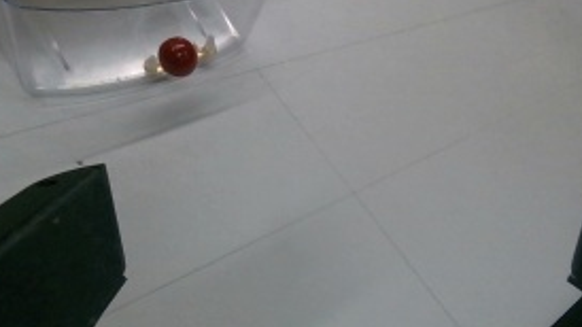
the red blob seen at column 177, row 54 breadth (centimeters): 1.6
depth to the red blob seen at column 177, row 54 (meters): 0.201
